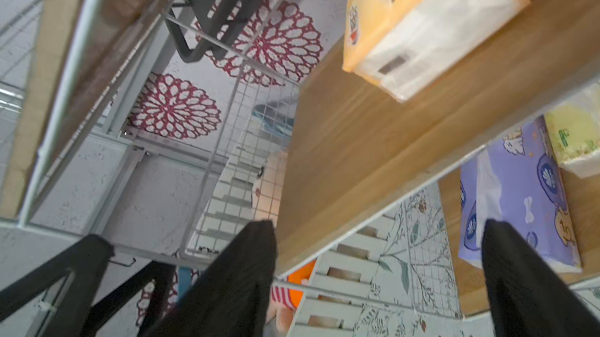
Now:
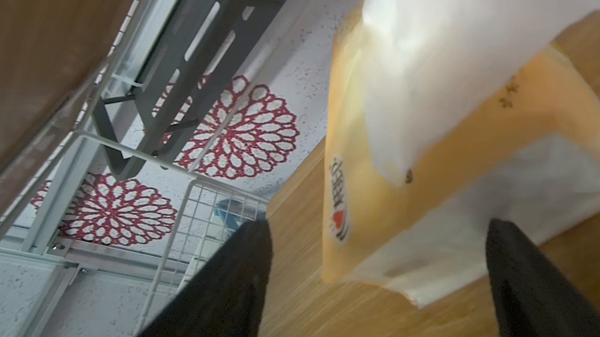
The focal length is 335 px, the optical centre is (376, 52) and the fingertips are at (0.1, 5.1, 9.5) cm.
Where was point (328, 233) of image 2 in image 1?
[347, 45]
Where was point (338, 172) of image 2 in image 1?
[354, 12]
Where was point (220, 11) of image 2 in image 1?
out of view
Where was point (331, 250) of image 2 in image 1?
[349, 52]
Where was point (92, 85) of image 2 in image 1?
out of view
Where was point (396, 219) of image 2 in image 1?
[387, 23]
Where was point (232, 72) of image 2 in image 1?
out of view
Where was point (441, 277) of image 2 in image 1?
[413, 77]
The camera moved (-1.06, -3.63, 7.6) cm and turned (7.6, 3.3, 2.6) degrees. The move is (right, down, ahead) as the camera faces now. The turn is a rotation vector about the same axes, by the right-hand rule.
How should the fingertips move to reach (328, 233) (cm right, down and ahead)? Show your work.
Match in image 1: (347, 45)
Lens distortion: small, but non-square pixels can throw off triangulation
Estimated depth ≈ 13.0 cm
Right of the camera ≈ -1.9 cm
Down from the camera ≈ 6.6 cm
From the fingertips = (right, down, depth) - fingertips = (-1.9, 6.6, 13.0) - (0.1, 5.1, 9.5) = (-2.0, 1.5, 3.5) cm
Between the fingers? no
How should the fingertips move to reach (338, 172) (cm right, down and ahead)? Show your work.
Match in image 1: (354, 12)
Lens distortion: small, but non-square pixels can throw off triangulation
Estimated depth ≈ 13.6 cm
Right of the camera ≈ -1.6 cm
Down from the camera ≈ 4.6 cm
From the fingertips = (right, down, depth) - fingertips = (-1.6, 4.6, 13.6) - (0.1, 5.1, 9.5) = (-1.7, -0.5, 4.1) cm
Between the fingers? no
